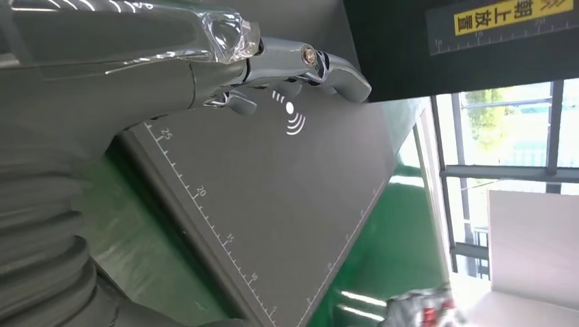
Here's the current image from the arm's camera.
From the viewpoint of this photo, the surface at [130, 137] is 6.2 inches away.
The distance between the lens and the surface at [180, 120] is 7.0 inches.
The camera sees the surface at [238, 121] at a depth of 8.3 inches.
